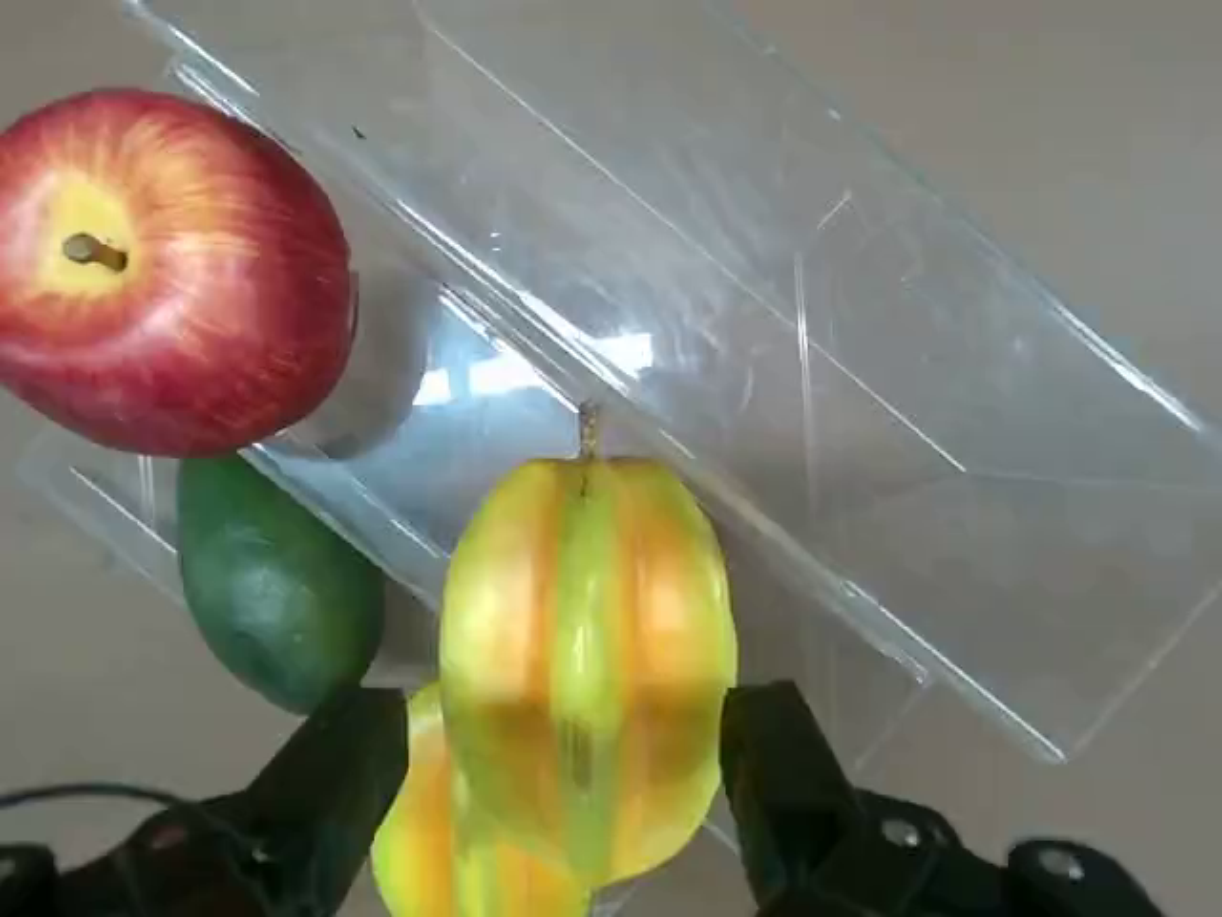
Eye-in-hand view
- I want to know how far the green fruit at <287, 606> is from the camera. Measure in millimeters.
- The camera is 223mm from the green fruit at <287, 606>.
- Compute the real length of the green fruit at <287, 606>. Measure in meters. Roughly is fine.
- I'd say 0.08m.
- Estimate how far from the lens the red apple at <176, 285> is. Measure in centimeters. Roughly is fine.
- 14cm, roughly.
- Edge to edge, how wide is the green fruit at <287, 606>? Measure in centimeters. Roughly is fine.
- Looks like 5cm.
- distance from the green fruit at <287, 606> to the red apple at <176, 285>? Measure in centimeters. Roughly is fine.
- About 11cm.
